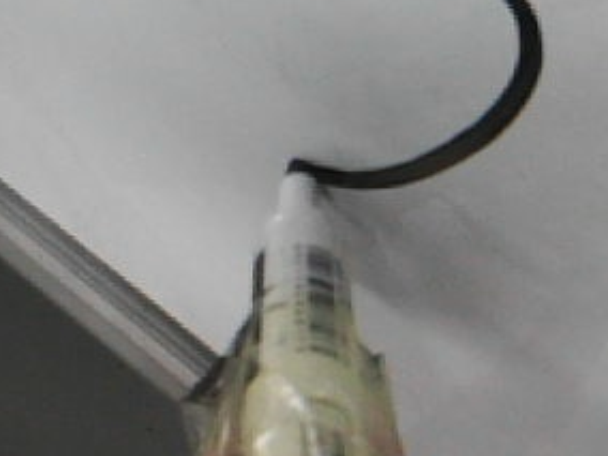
Compute the depth of the marker at (313,386) in camera coordinates. In millimetres, please. Return JSON. Answer: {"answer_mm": 125}
In this picture, how far from the camera is the surface at (380,232), in millimetres? Return JSON. Answer: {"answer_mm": 167}
quick q: the surface at (435,13) under 110 mm from the cam? Return JSON. Answer: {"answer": false}
Which is closer: the surface at (41,444), the surface at (326,202)? Return JSON. Answer: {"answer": "surface at (326,202)"}
how far away is the surface at (380,232) from the marker at (313,386)
In millimetres, please. Return JSON. Answer: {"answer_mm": 47}
